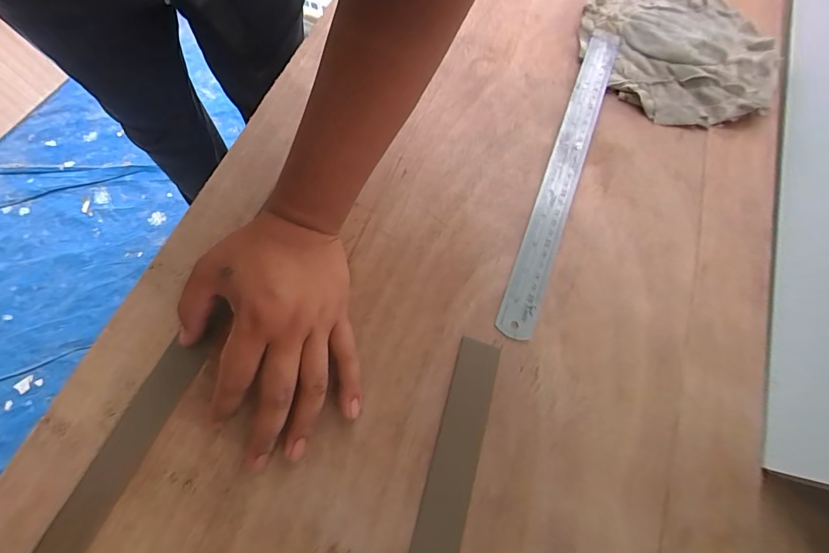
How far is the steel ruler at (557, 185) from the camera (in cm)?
36.1
